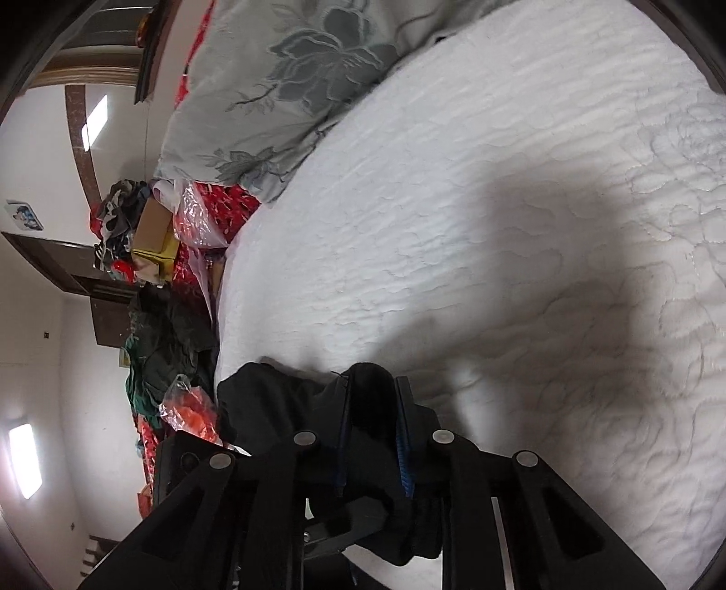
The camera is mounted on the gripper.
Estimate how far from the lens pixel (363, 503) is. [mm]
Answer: ~101 millimetres
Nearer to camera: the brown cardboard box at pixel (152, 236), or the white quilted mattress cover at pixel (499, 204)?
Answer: The white quilted mattress cover
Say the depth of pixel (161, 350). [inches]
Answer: ~28.2 inches
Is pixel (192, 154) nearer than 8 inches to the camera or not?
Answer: No
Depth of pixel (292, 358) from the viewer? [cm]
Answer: ~29.6 centimetres
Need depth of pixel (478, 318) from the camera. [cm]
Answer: ~14.0 centimetres
